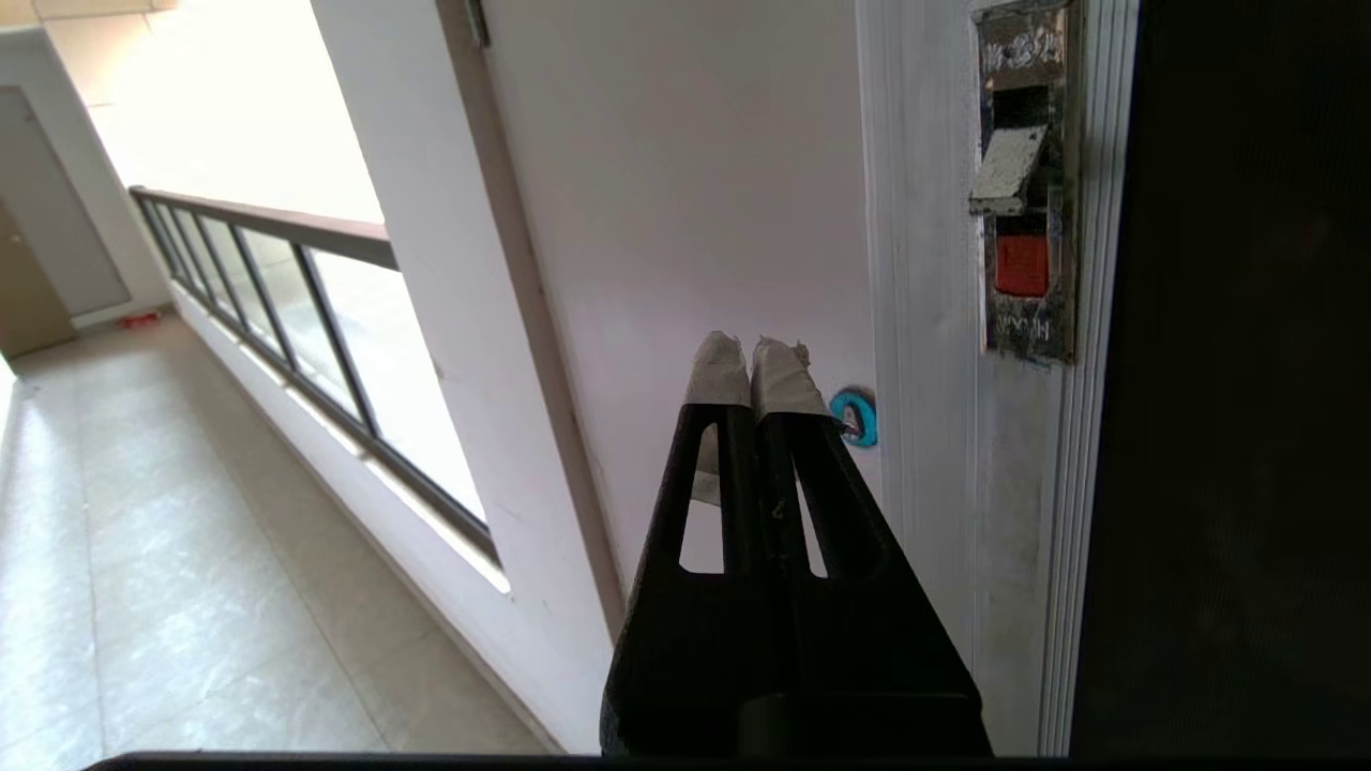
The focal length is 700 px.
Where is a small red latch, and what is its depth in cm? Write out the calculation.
Pixel: (1023, 263)
Opposite edges: (1022, 235), (1022, 297)
Apparent span = 297 - 235 = 62 px
True span ≈ 1.5 cm
Depth = focal length × true span / apparent span = 700 × 1.5 / 62 = 16.9 cm
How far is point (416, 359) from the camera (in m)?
1.510
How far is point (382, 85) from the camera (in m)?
0.887
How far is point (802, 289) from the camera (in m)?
0.519
